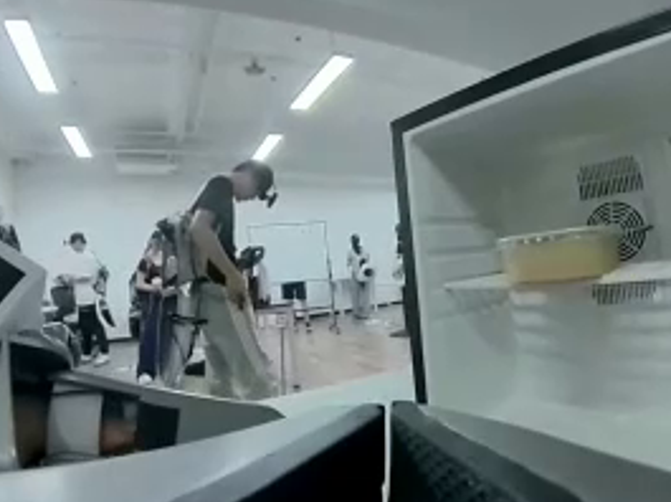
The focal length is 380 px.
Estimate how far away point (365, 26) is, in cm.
164.6
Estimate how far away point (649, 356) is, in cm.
42.2
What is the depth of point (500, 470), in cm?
6.8
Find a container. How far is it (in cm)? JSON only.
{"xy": [563, 254], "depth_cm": 33.4}
